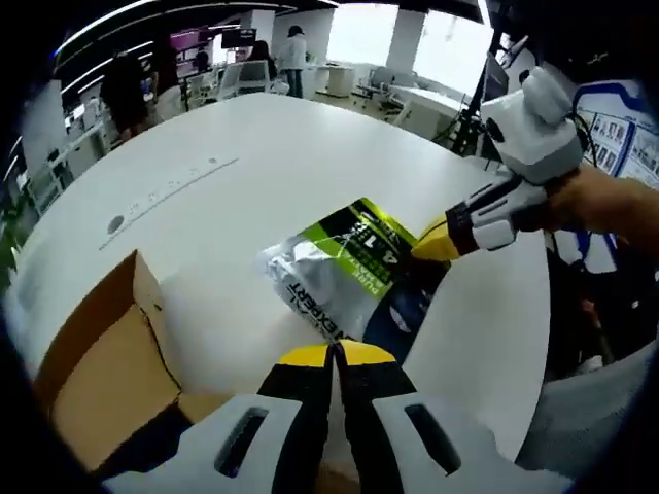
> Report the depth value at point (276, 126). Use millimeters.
In this image, the depth of point (276, 126) is roughly 455 millimeters.
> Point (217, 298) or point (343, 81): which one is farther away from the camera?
Of the pair point (217, 298) and point (343, 81), the one farther out is point (343, 81).
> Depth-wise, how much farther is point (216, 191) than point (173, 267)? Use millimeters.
With point (173, 267) set to zero depth, point (216, 191) sits at 85 millimeters.
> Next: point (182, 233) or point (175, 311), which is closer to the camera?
Of point (182, 233) and point (175, 311), the camera is closer to point (175, 311).
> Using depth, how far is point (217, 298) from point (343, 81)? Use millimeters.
A string stretched from point (217, 298) to point (343, 81) would measure 4799 millimeters.
